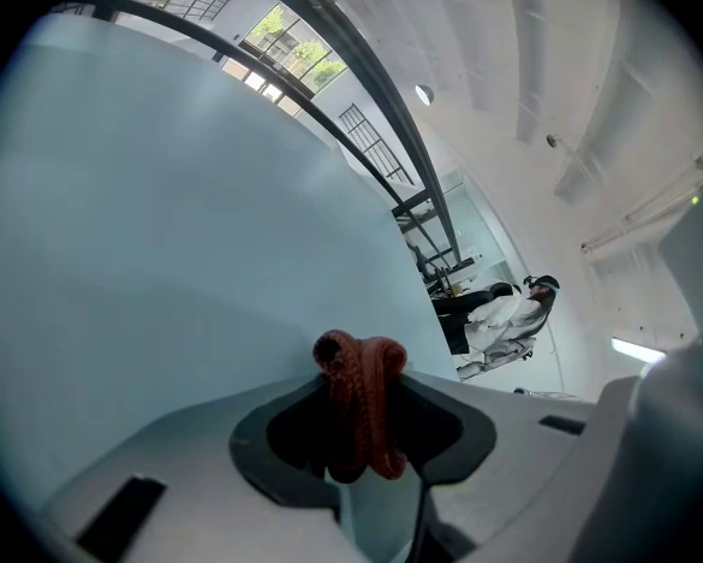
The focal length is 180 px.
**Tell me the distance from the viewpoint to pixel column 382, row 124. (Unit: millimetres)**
About 4512 millimetres.

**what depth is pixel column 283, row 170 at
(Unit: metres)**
Estimated at 0.226 metres.

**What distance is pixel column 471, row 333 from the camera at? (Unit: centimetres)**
Around 109.9 centimetres.

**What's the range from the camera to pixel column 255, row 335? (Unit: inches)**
I'd say 4.4 inches.

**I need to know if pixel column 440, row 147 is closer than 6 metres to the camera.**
Yes

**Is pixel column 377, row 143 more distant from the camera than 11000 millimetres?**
No

